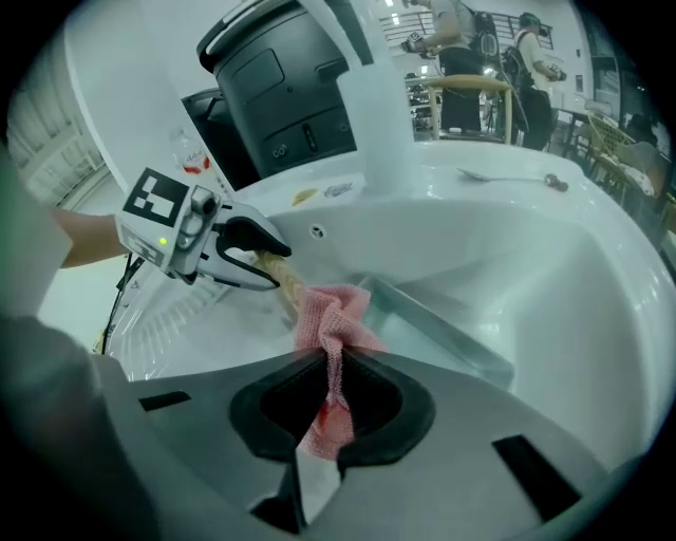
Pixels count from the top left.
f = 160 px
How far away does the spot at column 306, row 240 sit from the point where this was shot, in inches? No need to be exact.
9 inches
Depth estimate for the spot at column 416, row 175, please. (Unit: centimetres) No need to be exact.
14 centimetres
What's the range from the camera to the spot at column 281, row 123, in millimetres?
376 millimetres
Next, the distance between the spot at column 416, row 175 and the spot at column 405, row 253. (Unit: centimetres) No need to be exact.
8 centimetres
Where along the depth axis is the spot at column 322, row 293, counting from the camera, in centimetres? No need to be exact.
12 centimetres
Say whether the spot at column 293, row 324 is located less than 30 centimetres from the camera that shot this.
yes
